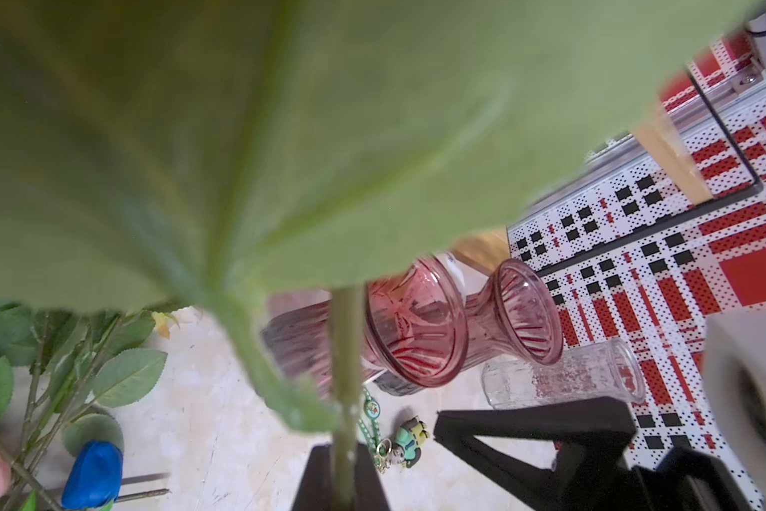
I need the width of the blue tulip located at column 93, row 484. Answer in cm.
3.5 cm
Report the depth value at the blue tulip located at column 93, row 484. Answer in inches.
9.4 in
